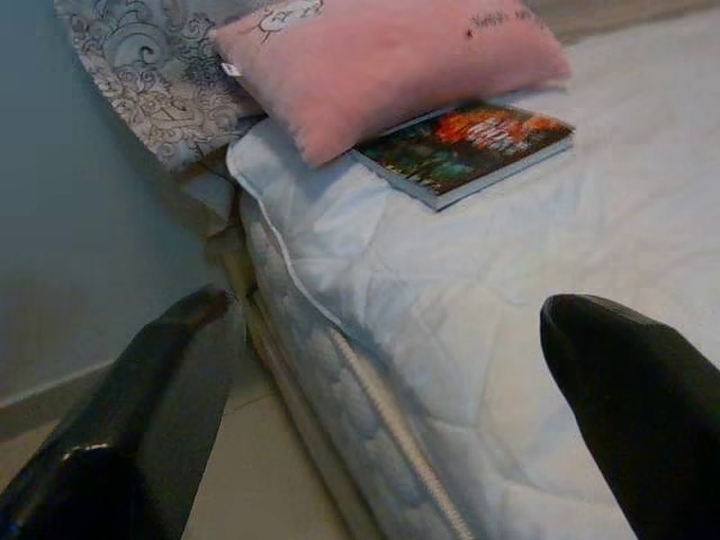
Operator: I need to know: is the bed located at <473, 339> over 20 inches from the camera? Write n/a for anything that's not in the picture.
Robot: No
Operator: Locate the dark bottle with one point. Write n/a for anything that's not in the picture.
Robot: n/a
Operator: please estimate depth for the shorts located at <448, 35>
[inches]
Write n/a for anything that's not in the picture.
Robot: n/a
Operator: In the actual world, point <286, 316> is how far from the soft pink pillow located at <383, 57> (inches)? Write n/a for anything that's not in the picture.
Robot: About 13.5 inches
